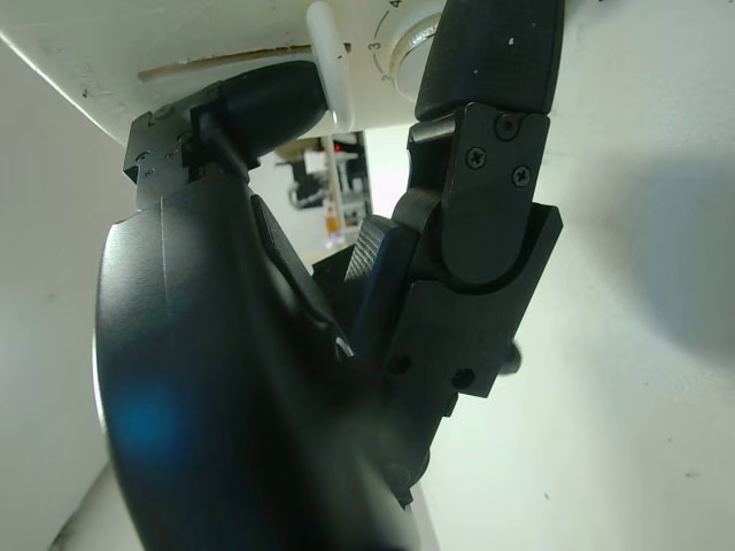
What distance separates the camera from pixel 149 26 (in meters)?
0.063

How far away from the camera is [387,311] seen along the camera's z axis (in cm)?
5.3

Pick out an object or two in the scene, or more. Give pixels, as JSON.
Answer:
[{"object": "numbered dial", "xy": [408, 53]}, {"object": "white lever", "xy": [329, 64]}]

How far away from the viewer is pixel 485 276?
0.171 feet
